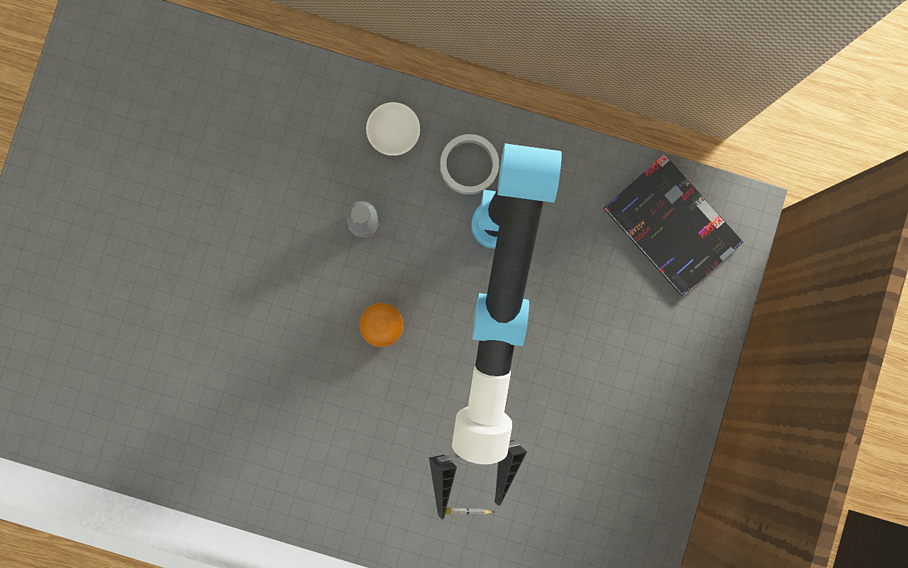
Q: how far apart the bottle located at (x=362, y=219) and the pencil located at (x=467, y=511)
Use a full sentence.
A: The Euclidean distance from the bottle located at (x=362, y=219) to the pencil located at (x=467, y=511) measures 0.50 metres.
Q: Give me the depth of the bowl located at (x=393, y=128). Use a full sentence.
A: From the viewpoint of this photo, the bowl located at (x=393, y=128) is 2.18 metres away.
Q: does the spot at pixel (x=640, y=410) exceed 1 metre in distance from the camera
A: yes
